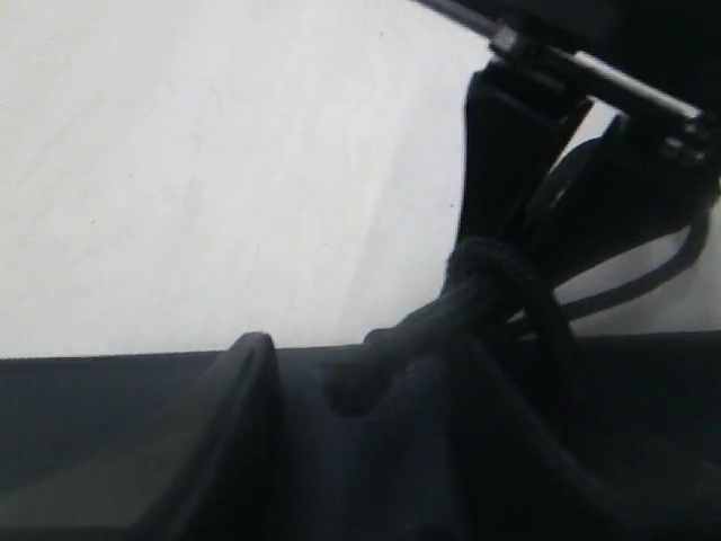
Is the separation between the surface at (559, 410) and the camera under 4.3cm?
no
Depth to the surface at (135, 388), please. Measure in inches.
6in
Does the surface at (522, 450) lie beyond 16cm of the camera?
no
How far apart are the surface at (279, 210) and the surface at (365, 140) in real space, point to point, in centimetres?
5cm
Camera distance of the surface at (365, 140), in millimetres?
263mm
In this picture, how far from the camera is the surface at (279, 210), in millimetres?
250mm
